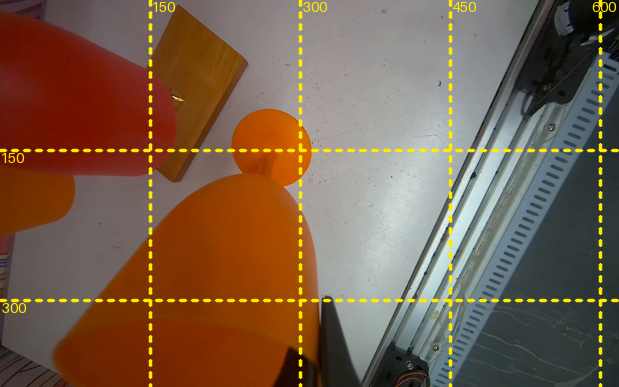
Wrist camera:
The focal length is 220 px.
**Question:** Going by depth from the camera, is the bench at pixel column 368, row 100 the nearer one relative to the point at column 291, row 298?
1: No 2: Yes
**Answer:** 1

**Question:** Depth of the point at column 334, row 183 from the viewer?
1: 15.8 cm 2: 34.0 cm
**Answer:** 2

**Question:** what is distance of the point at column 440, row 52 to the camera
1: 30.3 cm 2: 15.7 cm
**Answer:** 1

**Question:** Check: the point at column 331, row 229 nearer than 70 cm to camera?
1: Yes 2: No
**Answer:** 1

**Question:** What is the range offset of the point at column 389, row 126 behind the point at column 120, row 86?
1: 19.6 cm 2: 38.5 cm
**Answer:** 1

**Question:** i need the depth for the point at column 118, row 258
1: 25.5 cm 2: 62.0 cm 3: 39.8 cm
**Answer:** 3

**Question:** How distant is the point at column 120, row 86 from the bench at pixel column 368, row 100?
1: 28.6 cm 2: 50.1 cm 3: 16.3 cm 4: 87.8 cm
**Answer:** 1

